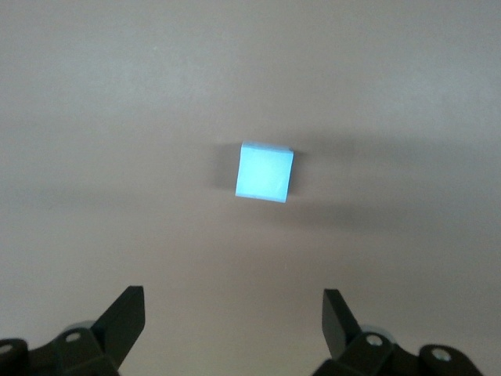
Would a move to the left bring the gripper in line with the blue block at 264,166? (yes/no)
No
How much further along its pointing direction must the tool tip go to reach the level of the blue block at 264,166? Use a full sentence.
The along-axis distance from the fingertips to the blue block at 264,166 works out to 19.5 centimeters.
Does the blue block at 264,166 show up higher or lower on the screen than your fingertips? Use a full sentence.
The blue block at 264,166 is higher in the photo.
